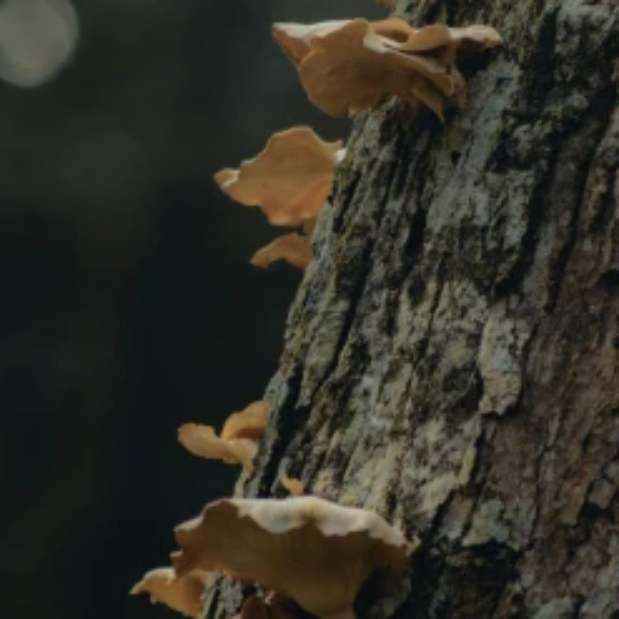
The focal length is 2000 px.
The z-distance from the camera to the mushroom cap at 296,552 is 20.4 inches.
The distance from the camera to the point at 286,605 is 20.8 inches.
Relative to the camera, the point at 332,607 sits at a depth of 20.6 inches.
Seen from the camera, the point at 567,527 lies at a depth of 20.3 inches.
